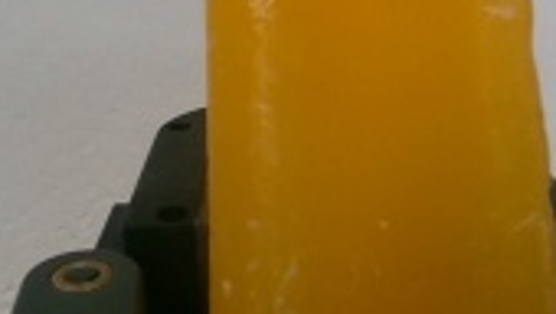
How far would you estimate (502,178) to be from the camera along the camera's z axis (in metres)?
0.073

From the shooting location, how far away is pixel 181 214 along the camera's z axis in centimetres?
8.6

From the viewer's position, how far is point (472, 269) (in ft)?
0.234

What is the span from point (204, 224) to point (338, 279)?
0.020 meters

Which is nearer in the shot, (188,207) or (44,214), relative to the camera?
(188,207)

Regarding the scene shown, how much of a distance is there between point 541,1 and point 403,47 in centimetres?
12.1

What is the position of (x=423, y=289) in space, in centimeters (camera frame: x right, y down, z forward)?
(1.5, 1.3, 7.1)

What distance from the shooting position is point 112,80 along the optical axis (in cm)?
16.8

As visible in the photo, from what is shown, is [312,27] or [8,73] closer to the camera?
[312,27]

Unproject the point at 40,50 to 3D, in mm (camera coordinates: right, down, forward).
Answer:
(-56, -25, 169)

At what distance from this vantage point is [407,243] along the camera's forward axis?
7.2 cm

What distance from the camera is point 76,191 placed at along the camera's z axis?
6.35 inches

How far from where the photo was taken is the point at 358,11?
0.250ft

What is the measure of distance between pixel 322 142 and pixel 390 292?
0.66 inches

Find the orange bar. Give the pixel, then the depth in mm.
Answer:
[374, 201], 72 mm

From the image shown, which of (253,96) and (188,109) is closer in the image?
(253,96)

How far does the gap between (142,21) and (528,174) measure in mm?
120

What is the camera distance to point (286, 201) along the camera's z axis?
0.072 m
